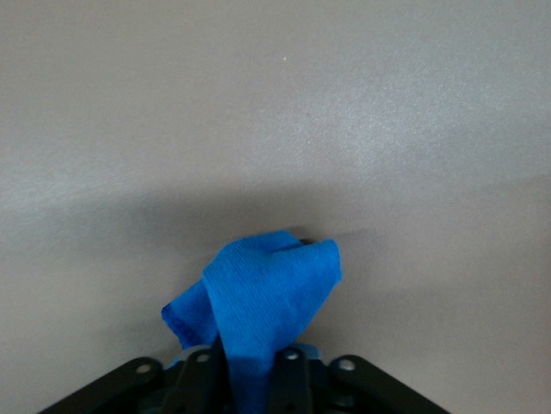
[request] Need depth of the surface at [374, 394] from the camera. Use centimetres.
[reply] 9.5 cm.
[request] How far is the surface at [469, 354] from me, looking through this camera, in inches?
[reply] 5.9 in.
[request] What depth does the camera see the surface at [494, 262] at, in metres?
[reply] 0.146 m.
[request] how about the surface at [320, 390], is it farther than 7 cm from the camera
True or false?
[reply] True.
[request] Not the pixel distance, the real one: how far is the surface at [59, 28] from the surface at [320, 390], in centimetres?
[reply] 17.8 cm.
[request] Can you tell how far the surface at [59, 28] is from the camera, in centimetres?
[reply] 14.3 cm.
